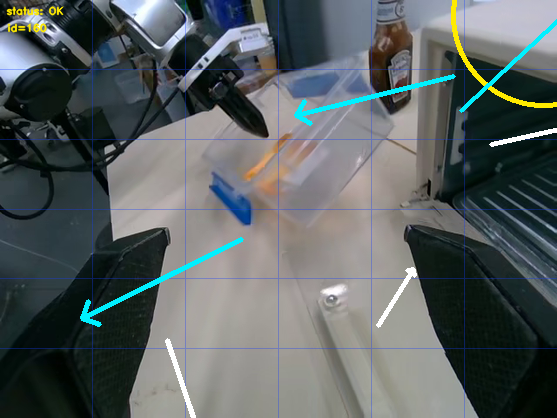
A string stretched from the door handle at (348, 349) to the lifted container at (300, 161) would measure 16.2 centimeters.
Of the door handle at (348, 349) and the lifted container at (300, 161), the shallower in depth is the door handle.
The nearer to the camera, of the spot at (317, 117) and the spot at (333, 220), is the spot at (317, 117).
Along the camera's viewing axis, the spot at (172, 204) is 46.8 centimeters out.
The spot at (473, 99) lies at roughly 26.9 centimeters from the camera.
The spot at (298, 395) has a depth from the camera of 24.5 centimeters.
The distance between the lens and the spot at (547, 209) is 28.0 centimeters.
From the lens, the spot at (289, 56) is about 105.2 centimeters away.
